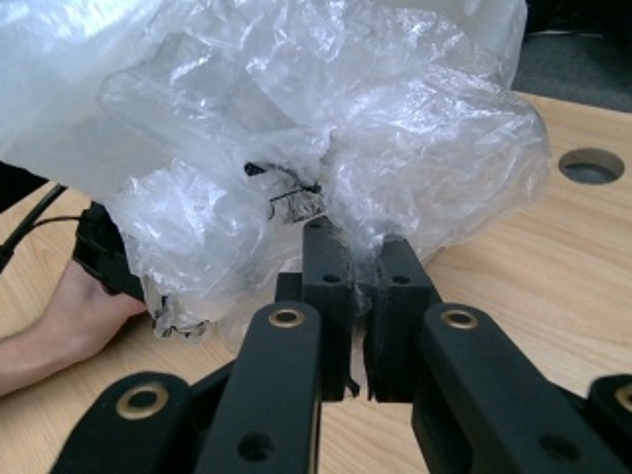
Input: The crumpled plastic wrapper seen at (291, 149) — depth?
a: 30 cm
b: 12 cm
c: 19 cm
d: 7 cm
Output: b
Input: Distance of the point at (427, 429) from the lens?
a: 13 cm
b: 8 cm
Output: b
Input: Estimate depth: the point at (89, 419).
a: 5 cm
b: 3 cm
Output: a
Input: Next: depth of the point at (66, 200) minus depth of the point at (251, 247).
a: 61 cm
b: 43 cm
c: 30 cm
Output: b
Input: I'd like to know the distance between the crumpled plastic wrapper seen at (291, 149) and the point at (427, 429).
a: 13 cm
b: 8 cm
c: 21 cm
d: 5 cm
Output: b
